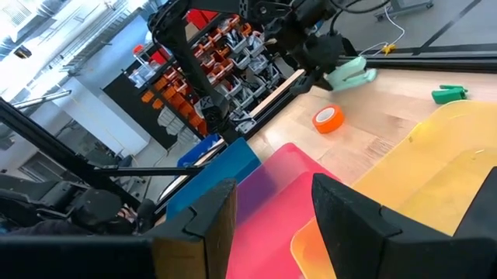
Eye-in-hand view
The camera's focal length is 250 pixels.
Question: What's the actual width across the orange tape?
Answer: around 6.1 cm

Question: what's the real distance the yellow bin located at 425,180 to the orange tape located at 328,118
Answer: around 23.1 cm

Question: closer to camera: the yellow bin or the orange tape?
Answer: the yellow bin

